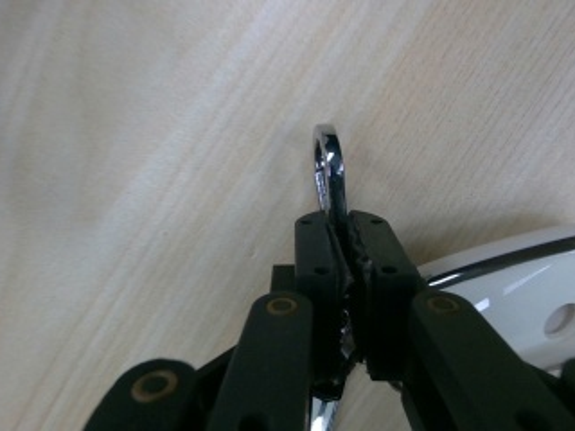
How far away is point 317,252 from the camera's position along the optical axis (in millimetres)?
82

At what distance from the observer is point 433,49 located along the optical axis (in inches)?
4.29

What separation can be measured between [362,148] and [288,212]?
0.096ft

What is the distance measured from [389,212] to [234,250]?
49 mm

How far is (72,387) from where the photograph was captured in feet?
0.43

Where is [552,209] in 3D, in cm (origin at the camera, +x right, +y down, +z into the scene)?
(8.2, -0.2, 11.6)

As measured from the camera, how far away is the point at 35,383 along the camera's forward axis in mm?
132

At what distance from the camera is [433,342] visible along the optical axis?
6.0cm

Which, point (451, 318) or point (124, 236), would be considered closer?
point (451, 318)

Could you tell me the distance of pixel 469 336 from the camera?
60 mm

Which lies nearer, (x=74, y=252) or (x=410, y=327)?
(x=410, y=327)

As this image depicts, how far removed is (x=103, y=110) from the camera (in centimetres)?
11.5

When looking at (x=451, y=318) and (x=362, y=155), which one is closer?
(x=451, y=318)

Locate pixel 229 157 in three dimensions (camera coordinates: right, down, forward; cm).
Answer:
(-1.7, -1.7, 11.6)

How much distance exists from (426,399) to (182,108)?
9.6 cm

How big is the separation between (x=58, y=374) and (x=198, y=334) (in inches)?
1.91

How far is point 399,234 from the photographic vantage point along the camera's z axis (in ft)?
0.39

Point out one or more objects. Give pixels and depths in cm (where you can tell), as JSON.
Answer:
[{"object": "chrome key ring", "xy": [327, 169]}, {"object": "white car key fob", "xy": [547, 291], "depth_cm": 9.3}]
